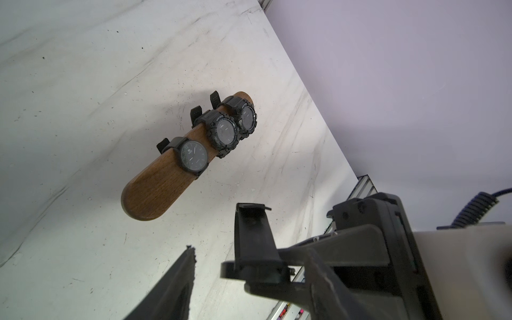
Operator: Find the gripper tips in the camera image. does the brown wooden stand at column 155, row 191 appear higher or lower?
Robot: higher
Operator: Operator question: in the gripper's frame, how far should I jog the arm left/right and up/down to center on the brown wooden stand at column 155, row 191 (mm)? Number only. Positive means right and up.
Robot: [-110, -37]
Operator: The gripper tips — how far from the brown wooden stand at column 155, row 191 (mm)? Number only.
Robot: 157
